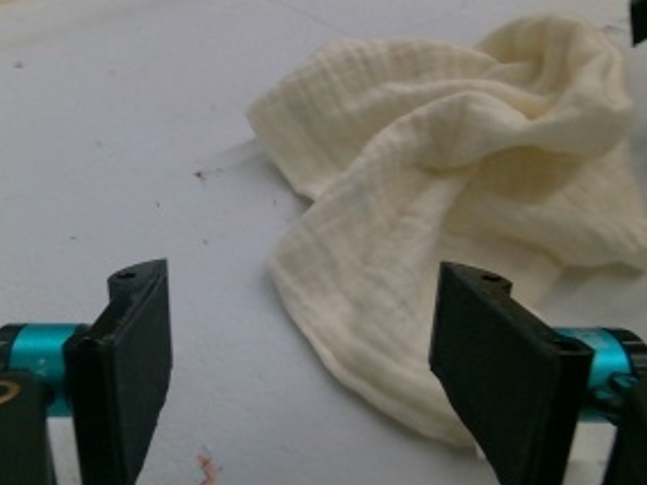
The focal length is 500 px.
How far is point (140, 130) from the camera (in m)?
0.258
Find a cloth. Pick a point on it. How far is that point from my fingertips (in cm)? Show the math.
Where the fingertips would meet: pixel (300, 301), depth ≈ 11.2 cm
Cloth: pixel (459, 192), depth ≈ 19.6 cm
Forward = object depth − fingertip depth = 19.6 − 11.2 = 8.4 cm
Right of the fingertips ≈ 7.2 cm
Down from the fingertips ≈ -3.8 cm
Straight-line distance = √(forward² + right² + down²) = √(8.4² + 7.2² + (-3.8)²) = 11.7 cm
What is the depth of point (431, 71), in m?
0.222
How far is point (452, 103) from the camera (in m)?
0.187
